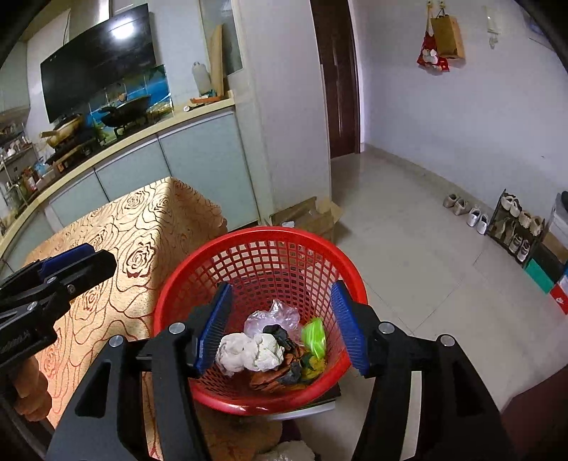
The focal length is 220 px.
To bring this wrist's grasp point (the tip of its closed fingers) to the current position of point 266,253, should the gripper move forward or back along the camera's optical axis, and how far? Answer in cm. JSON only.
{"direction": "forward", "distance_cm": 15.2}

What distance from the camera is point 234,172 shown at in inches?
42.85

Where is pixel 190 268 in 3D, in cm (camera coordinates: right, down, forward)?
(-10.7, 4.2, 23.7)

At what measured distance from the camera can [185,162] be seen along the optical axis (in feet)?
3.075

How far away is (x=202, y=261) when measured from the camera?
0.250 m

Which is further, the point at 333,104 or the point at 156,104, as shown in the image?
the point at 333,104

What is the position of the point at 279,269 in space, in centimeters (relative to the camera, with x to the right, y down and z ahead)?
(-0.3, 4.9, 29.1)

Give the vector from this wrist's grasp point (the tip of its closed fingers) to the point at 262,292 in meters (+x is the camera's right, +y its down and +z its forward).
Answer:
(-0.031, 0.052, 0.188)

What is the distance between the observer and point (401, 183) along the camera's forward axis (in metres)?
1.561

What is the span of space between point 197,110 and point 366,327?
1048 millimetres

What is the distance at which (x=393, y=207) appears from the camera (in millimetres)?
1337

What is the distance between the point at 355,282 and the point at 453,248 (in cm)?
122.0

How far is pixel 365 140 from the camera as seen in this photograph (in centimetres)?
206.3

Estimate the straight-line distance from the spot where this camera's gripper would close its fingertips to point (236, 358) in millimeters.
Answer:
139

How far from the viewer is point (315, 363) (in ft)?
0.730

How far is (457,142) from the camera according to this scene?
3.663 feet

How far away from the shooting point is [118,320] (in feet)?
0.573

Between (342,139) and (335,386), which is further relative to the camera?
(342,139)

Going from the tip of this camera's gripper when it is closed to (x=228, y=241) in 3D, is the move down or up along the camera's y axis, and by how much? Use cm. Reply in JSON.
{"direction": "up", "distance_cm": 2.6}

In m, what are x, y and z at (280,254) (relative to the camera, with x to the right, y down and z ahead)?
(-0.003, 0.028, 0.276)

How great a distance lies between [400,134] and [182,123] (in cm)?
174.9

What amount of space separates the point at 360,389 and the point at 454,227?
1.148m

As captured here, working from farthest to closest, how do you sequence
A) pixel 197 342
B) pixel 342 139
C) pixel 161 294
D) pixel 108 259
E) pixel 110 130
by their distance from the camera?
pixel 342 139 → pixel 110 130 → pixel 161 294 → pixel 108 259 → pixel 197 342

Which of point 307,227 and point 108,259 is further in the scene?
point 307,227

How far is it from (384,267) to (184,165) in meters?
1.102

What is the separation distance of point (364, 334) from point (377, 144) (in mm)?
2289

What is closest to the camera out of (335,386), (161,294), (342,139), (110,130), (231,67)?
(161,294)
